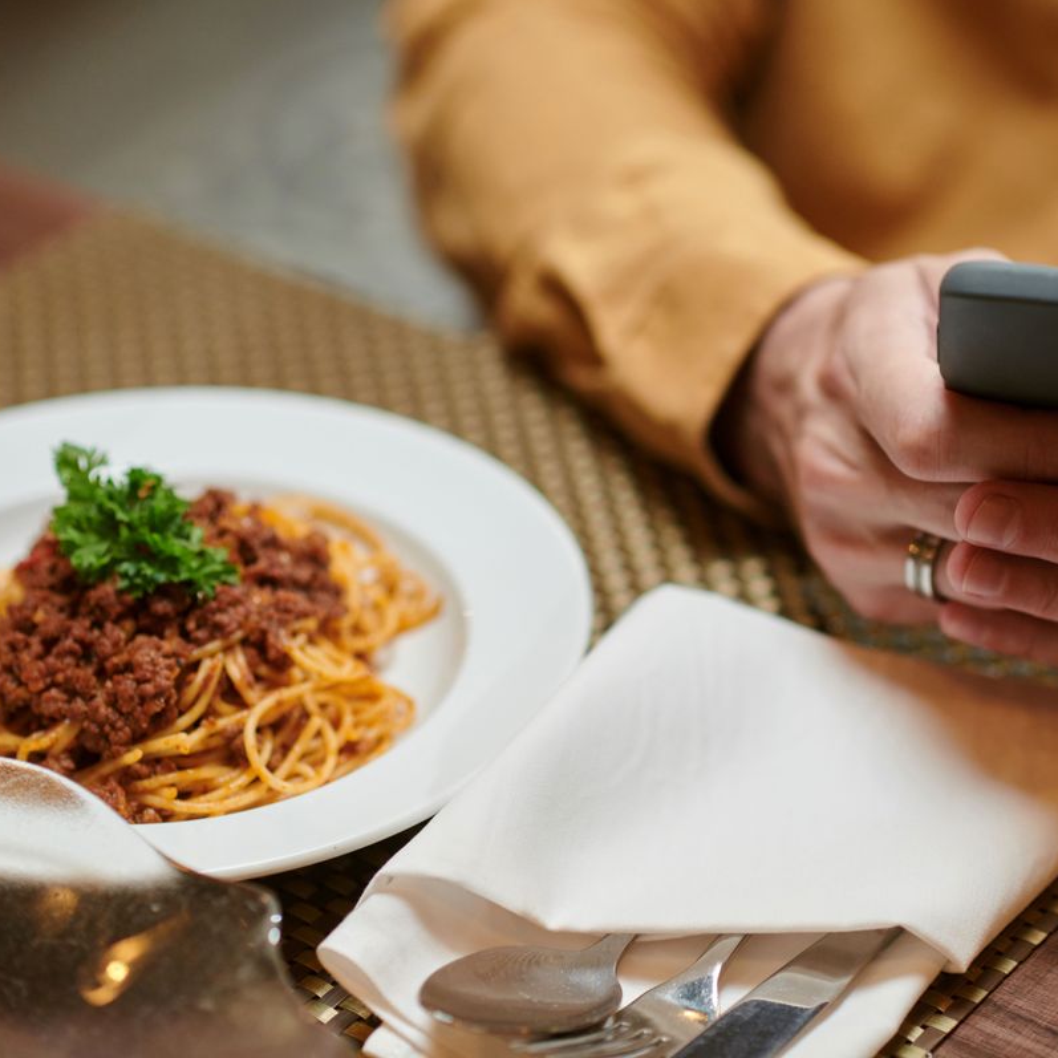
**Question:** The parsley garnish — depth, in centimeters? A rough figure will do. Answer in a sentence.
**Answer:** The distance from the camera to the parsley garnish comes out to 58 cm.

